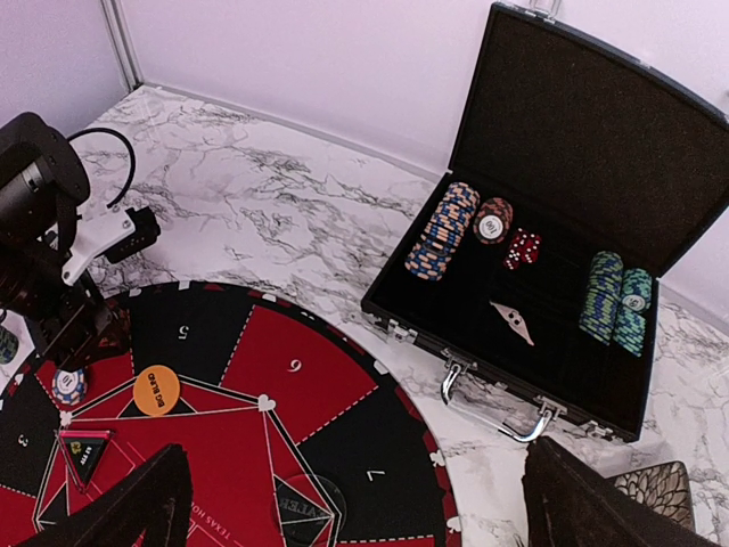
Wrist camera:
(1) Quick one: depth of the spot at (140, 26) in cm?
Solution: 54.1
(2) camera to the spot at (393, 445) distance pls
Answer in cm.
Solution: 30.7
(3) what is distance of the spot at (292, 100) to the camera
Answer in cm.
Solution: 53.2
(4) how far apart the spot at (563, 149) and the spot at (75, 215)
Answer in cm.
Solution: 43.1
